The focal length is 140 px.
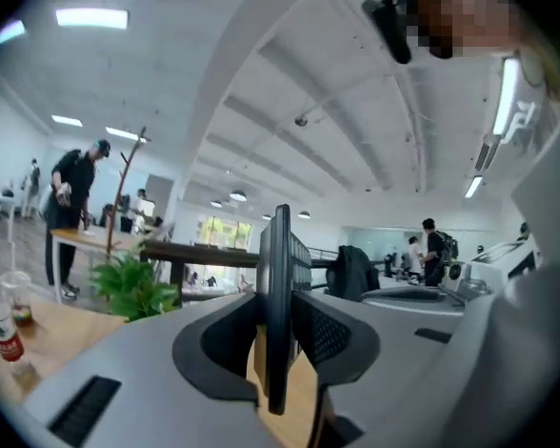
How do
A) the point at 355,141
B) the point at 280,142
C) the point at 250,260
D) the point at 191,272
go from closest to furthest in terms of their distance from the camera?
the point at 250,260 < the point at 355,141 < the point at 280,142 < the point at 191,272

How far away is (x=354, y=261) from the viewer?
1.199 meters

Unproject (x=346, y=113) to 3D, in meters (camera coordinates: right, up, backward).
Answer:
(1.374, 2.245, -2.394)

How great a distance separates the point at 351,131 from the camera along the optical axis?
2794 millimetres

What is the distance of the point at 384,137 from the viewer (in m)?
2.703

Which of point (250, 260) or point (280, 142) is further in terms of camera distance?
point (280, 142)

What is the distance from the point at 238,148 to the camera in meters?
4.277

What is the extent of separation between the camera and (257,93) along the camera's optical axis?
231.7cm

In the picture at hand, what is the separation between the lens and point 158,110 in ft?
7.785

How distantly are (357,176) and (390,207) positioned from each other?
1868 millimetres

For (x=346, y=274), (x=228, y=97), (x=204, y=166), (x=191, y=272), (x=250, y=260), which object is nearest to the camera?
(x=250, y=260)

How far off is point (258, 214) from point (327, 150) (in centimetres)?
459.9

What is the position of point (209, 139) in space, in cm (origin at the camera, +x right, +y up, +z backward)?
(-212.1, 256.1, -370.4)

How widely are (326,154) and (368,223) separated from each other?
3.445 m

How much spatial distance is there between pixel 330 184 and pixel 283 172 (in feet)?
7.024

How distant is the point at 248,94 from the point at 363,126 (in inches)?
100.87

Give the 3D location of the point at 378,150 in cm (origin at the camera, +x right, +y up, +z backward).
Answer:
(263.3, 195.2, -318.9)

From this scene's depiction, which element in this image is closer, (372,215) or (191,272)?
(372,215)

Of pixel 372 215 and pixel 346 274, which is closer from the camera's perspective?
pixel 346 274

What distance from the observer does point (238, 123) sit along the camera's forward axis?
125.80 inches

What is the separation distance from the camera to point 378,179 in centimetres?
435.7

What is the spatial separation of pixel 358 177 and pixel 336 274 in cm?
501.7

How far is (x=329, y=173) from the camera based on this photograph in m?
4.855
